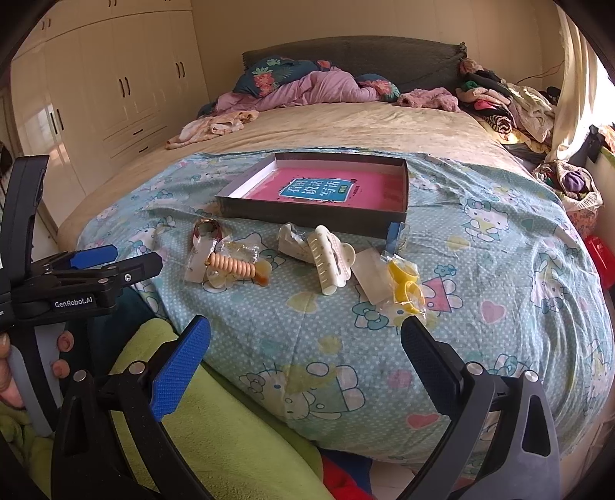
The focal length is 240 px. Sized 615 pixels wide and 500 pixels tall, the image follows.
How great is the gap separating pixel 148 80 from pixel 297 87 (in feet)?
5.573

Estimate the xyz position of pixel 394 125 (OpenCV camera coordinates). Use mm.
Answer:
(353, -503, 787)

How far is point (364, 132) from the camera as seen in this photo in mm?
712

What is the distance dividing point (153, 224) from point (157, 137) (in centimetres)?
229.3

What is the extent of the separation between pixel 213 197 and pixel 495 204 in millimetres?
556

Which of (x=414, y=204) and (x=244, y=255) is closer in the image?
(x=244, y=255)

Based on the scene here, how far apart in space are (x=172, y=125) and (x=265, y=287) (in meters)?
2.744

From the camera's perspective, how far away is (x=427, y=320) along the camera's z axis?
213 mm

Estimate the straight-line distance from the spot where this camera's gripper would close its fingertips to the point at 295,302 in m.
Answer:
0.130

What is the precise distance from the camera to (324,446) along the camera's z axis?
22.5 cm

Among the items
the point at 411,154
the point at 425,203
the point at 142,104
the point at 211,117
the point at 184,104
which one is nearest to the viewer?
the point at 425,203

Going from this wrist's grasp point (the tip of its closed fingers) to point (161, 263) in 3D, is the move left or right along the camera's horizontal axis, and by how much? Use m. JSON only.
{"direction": "left", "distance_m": 0.115}

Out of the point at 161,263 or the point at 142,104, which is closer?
the point at 161,263

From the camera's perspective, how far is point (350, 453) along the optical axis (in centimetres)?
21.1

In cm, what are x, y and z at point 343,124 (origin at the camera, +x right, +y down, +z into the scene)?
(15.0, -51.2, 83.4)

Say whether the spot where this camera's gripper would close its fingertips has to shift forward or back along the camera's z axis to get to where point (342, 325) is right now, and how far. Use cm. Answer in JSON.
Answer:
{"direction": "forward", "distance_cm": 10.1}

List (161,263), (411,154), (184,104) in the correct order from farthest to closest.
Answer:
1. (184,104)
2. (411,154)
3. (161,263)

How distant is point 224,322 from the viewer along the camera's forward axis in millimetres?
254

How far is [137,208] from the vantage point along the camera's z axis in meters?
0.497

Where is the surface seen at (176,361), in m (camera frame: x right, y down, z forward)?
(-0.051, 0.043, 0.076)

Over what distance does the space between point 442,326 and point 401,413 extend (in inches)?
3.78

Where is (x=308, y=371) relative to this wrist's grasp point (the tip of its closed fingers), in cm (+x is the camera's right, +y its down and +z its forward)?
(0.1, 8.0, 8.2)

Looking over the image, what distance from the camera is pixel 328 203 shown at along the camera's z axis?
38.1cm

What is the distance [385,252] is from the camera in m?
0.275

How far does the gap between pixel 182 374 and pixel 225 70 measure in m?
3.149

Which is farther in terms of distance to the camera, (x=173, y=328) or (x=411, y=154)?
(x=411, y=154)

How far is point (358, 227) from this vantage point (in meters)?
0.311
